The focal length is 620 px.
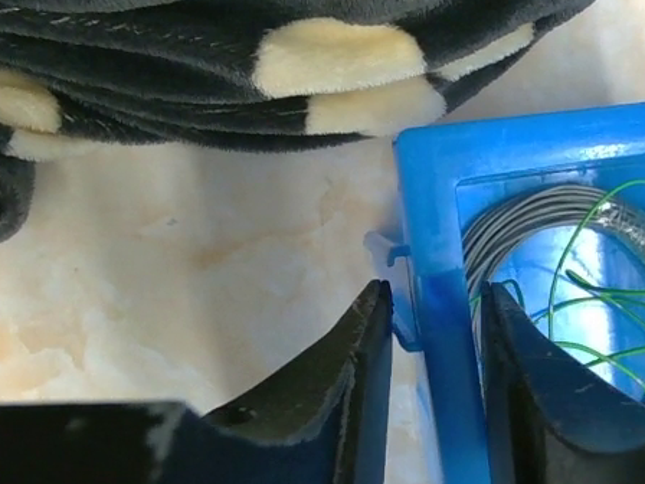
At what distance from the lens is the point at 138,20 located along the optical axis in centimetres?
16.9

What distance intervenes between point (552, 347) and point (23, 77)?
0.177 m

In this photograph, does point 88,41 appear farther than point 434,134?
Yes

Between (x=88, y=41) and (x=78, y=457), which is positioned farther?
(x=88, y=41)

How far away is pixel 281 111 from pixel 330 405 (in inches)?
5.42

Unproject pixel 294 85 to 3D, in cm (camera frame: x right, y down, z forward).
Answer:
(-0.8, -4.5, 18.3)

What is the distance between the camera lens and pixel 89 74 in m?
0.187

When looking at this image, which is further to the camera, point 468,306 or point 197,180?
point 197,180

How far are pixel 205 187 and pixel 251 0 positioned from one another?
0.082 meters

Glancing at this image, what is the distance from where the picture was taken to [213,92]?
188 mm

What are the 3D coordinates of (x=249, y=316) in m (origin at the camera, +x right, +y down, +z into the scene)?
(-0.026, 0.027, 0.239)

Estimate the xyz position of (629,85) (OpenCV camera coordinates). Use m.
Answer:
(0.125, -0.064, 0.235)

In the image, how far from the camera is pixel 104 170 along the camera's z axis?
0.235m

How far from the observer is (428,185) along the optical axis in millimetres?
126

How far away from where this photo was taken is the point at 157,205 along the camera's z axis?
236 millimetres

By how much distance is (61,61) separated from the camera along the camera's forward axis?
0.608 ft

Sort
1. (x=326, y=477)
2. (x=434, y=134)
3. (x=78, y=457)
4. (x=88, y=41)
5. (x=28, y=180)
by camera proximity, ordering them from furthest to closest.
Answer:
1. (x=28, y=180)
2. (x=88, y=41)
3. (x=434, y=134)
4. (x=326, y=477)
5. (x=78, y=457)

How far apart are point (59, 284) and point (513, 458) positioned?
195 mm

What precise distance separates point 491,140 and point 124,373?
170 mm

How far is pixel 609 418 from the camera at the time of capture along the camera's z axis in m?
0.068

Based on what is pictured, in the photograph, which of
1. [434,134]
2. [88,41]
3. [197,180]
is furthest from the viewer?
[197,180]

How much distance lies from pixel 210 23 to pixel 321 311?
11.3 cm

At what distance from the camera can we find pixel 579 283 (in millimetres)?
231
